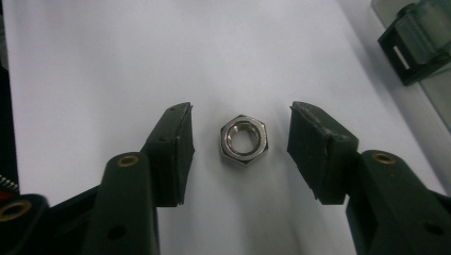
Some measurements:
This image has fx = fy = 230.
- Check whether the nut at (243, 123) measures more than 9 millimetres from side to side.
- Yep.
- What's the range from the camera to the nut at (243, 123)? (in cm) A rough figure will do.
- ~10 centimetres.
